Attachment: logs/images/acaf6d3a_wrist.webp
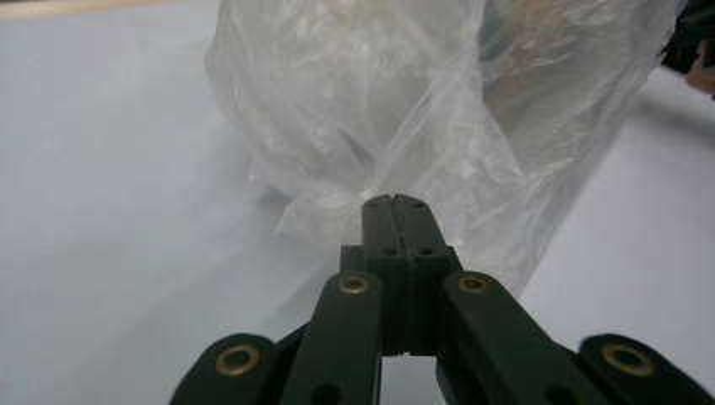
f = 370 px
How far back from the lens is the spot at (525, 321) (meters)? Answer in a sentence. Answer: It's about 0.061 metres away.
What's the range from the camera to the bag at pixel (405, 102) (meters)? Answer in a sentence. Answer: It's 0.130 metres away.
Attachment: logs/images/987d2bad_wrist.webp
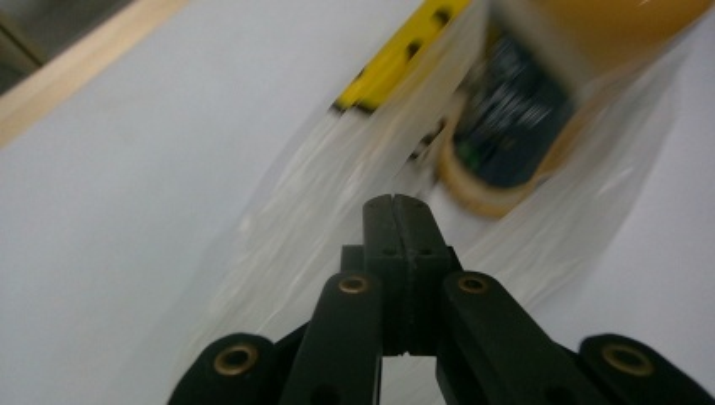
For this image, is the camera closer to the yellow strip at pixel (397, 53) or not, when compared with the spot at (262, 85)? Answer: Yes.
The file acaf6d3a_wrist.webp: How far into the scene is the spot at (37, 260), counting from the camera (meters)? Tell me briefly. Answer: 0.147 metres, roughly.
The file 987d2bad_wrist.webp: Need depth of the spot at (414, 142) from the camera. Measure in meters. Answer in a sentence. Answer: That's 0.210 metres.
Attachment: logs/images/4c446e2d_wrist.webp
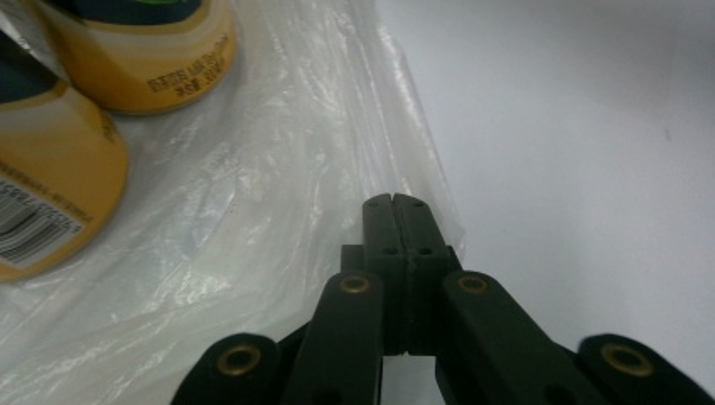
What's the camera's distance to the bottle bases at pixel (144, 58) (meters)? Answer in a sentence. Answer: That's 0.108 metres.
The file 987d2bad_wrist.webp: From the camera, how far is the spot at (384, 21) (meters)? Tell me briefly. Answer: Depth: 0.276 metres.
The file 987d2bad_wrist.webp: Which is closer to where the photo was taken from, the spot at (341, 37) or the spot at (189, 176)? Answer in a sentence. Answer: The spot at (189, 176) is closer.
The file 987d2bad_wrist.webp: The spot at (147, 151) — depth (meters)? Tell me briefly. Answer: 0.226 metres.
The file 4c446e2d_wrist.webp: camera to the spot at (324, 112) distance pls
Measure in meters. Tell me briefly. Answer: Roughly 0.121 metres.
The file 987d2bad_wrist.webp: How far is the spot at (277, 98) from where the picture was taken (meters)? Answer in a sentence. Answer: The spot at (277, 98) sits about 0.243 metres away.
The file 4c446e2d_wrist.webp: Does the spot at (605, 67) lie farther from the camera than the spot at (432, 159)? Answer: Yes.
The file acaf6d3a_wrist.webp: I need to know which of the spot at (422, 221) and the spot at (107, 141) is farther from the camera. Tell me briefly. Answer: Farther: the spot at (107, 141)
